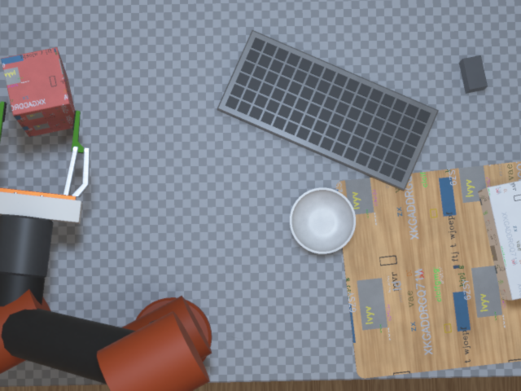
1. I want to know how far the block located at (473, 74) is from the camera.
1.57 m, roughly.
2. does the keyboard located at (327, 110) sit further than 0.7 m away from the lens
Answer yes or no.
Yes.
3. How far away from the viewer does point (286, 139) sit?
Roughly 1.58 m.
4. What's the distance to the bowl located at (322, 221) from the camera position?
The camera is 1.58 m from the bowl located at (322, 221).
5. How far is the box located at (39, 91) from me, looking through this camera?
It's about 1.34 m away.
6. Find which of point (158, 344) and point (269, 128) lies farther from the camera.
Point (269, 128), it's more distant.
